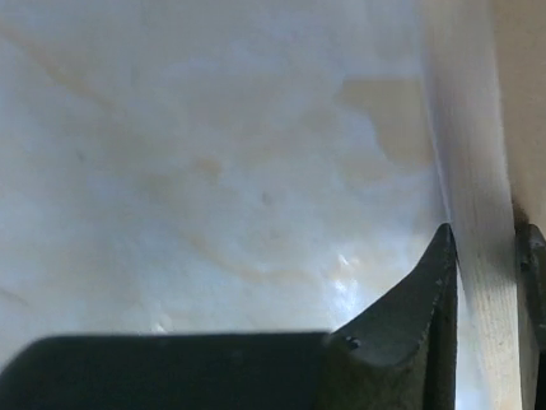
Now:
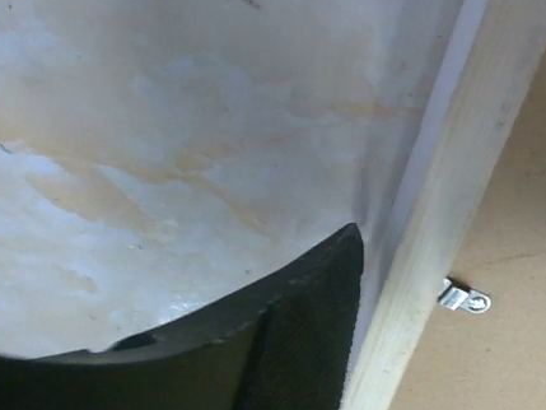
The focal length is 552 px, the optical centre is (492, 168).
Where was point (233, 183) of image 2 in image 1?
[37, 17]
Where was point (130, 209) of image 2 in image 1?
out of view
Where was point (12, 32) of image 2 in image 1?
out of view
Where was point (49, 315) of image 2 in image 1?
out of view
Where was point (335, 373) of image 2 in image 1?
on the gripper
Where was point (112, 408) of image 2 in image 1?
on the gripper
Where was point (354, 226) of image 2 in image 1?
on the gripper
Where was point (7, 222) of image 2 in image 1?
out of view
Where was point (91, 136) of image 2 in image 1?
out of view
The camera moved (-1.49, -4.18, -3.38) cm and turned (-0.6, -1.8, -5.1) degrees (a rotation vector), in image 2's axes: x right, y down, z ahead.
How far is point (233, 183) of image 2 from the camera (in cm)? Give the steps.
In image 1: (37, 17)
Lens distortion: too large to triangulate
Depth ≈ 14.1 cm
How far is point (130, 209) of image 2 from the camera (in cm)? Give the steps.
In image 1: out of view, so can't triangulate
Depth ≈ 14.1 cm
